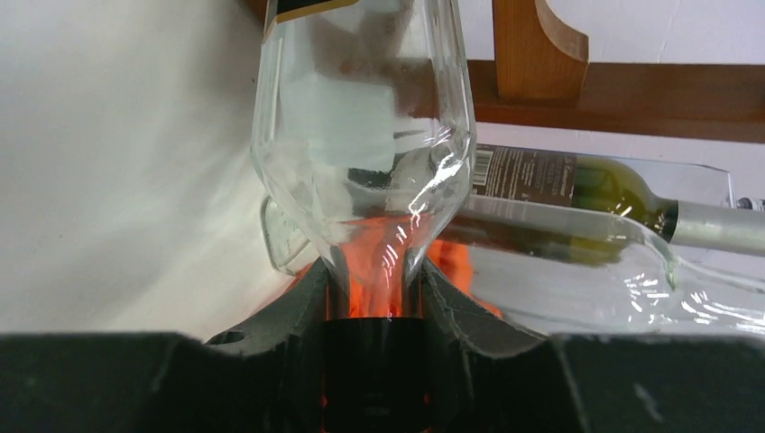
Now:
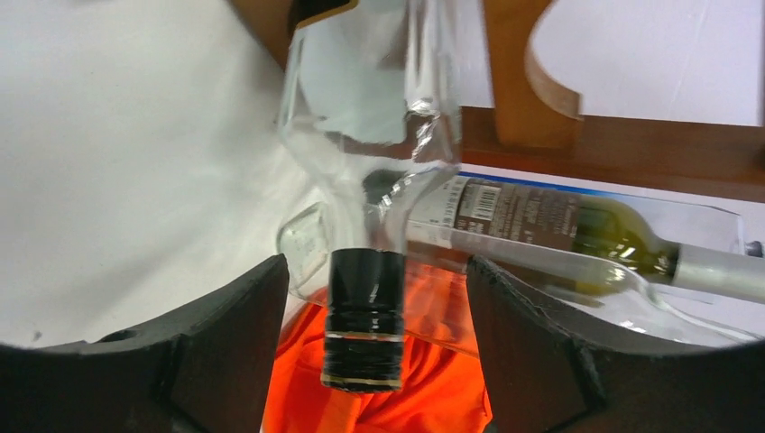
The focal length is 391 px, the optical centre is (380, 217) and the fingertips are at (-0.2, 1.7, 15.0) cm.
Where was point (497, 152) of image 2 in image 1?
[495, 106]
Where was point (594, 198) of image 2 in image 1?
[591, 159]
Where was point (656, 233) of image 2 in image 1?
[653, 191]
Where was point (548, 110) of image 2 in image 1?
[555, 52]
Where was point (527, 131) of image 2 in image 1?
[529, 79]
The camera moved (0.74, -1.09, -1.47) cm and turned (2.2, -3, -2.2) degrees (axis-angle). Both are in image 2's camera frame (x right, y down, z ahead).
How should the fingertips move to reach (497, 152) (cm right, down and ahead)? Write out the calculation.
In image 1: (495, 106)
Lens distortion: small
With the camera's turn undone = (495, 106) rotated by (-2.2, 3, 2.2) degrees = (520, 125)
Disparity in y = 125 − 152 = -27 px
Pixels from centre = 125 − 217 = -92 px
Depth = (focal length × move down − pixels from centre × move ahead) / disparity = (391 × (-1.09) − (-92) × (-1.47)) / (-27) = (-426.19 − 135.24) / (-27) = -561.43 / (-27) = 20.8 cm
Right of the camera = (x − centre x) × depth / focal length = (497 − 380) × 20.8 / 391 = 6.2 cm
Down from the camera = (y − centre y) × depth / focal length = (152 − 217) × 20.8 / 391 = -3.5 cm
From the fingertips = (right, down, depth) − fingertips = (6.2, -3.5, 20.8) − (-0.2, 1.7, 15.0) = (6.4, -5.2, 5.8) cm
Would closing now pinch that exact spot? no
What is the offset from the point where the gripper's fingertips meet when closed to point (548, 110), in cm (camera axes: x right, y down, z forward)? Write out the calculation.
In image 1: (555, 52)
Lens distortion: small
With the camera's turn undone = (555, 52) rotated by (-2.2, 3, 2.2) degrees = (583, 73)
Disparity in y = 73 − 110 = -37 px
Pixels from centre = 73 − 217 = -144 px
Depth = (focal length × move down − pixels from centre × move ahead) / disparity = (391 × (-1.09) − (-144) × (-1.47)) / (-37) = (-426.19 − 211.68) / (-37) = -637.87 / (-37) = 17.2 cm
Right of the camera = (x − centre x) × depth / focal length = (548 − 380) × 17.2 / 391 = 7.4 cm
Down from the camera = (y − centre y) × depth / focal length = (110 − 217) × 17.2 / 391 = -4.7 cm
From the fingertips = (right, down, depth) − fingertips = (7.4, -4.7, 17.2) − (-0.2, 1.7, 15.0) = (7.6, -6.4, 2.2) cm
Would closing now pinch that exact spot? no
